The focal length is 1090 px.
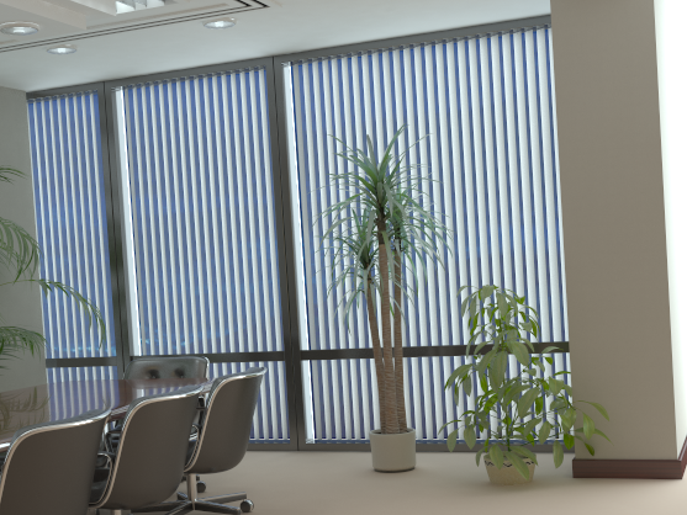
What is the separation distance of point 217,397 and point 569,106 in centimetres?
282

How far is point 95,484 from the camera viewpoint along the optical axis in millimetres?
5288

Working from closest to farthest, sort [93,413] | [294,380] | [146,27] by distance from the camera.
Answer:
[93,413], [146,27], [294,380]

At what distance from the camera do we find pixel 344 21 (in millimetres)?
7384

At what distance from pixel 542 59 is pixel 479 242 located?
135cm

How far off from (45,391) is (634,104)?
398 cm

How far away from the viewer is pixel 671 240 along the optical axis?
6.95 metres

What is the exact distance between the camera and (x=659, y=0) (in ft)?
22.9

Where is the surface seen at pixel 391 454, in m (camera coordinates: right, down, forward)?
(0.32, 1.32, 7.23)

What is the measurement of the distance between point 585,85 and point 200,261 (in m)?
3.46

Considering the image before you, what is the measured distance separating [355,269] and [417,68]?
182 centimetres

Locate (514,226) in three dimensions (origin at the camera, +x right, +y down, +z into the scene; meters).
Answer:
(1.22, -0.22, 7.84)

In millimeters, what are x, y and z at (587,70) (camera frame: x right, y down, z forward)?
(1474, -1126, 6705)

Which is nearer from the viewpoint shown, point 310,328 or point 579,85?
point 579,85

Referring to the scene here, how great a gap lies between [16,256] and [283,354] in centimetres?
216

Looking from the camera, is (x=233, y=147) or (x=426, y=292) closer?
(x=426, y=292)

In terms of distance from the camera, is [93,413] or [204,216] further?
[204,216]

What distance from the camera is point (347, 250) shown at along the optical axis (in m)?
7.48

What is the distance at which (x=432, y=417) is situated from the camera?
811 centimetres

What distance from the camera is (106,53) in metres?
7.85

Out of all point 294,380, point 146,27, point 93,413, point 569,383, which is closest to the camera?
point 93,413

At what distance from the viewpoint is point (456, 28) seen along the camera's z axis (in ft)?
25.8

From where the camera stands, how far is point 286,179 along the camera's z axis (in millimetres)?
8334
